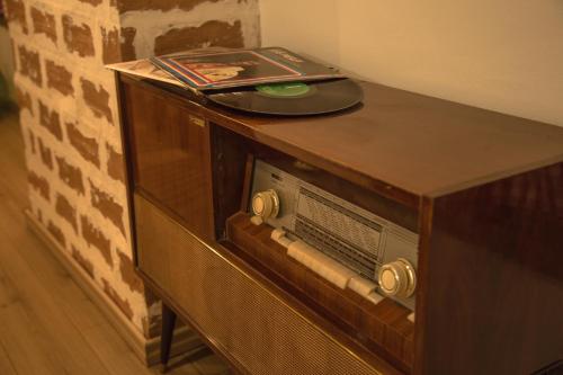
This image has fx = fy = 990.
- What distance is there between the black vinyl record at pixel (293, 98) and the speaker grille cloth at pixel (234, 305), in feet? Number only.
= 1.3
- What distance is there between the record sleeve at pixel (243, 68) and the radio dial panel at pixel (337, 231), in feet? Number only.
= 1.4
- I'd like the real length of the black vinyl record, please. Answer in feet. Number only.
= 0.9
